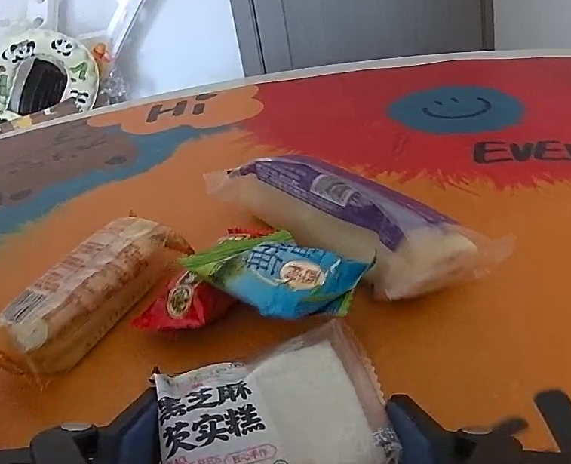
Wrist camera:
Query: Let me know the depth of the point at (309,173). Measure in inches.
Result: It's about 9.4 in away.
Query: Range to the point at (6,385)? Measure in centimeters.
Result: Looks like 20.7 cm.
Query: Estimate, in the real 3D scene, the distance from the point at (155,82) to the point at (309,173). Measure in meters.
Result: 1.784 m or so.
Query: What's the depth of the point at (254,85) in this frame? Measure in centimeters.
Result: Approximately 47.1 cm.
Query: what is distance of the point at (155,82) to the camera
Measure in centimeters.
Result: Roughly 188.9 cm.
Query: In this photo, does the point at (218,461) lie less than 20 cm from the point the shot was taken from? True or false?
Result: true
